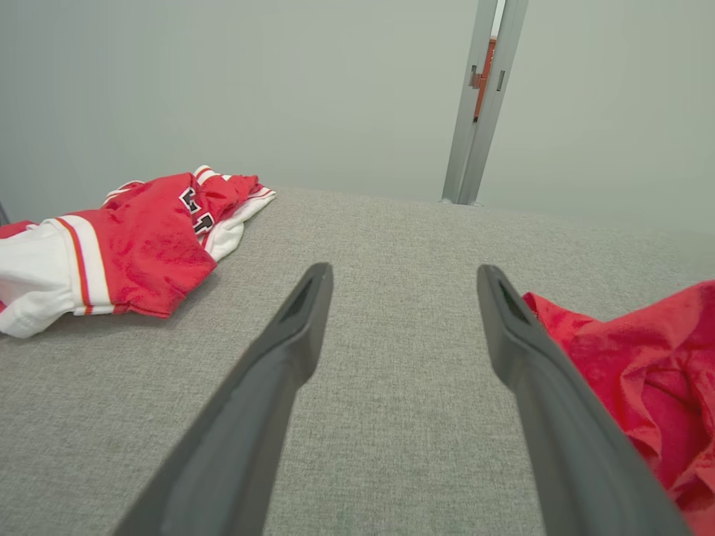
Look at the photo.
Q: Tell me how far into the scene pixel (463, 514) sits, measured from the camera.
Options: 11.8 in | 3.7 in | 21.2 in | 6.6 in
A: 6.6 in
Q: Now find how far pixel (372, 428) is from pixel (439, 381).
Options: 2.8 in | 2.0 in | 5.8 in | 4.1 in
A: 2.0 in
Q: How far away does pixel (225, 161) sit from the point where this was shot?
Options: 29.1 in | 17.5 in
A: 29.1 in
Q: Is pixel (384, 144) in front of pixel (372, 428), as seen from the camera?
Options: Yes | No
A: No
Q: How much is the distance from pixel (338, 453) to pixel (463, 514)?
Options: 11.6 in | 1.2 in | 5.5 in | 2.6 in
A: 2.6 in
Q: Does the camera see pixel (338, 453) from a shorter distance than pixel (439, 381)?
Options: Yes | No
A: Yes
Q: What's the range from the camera to pixel (59, 405)?
Options: 8.1 in | 3.9 in | 16.5 in
A: 8.1 in
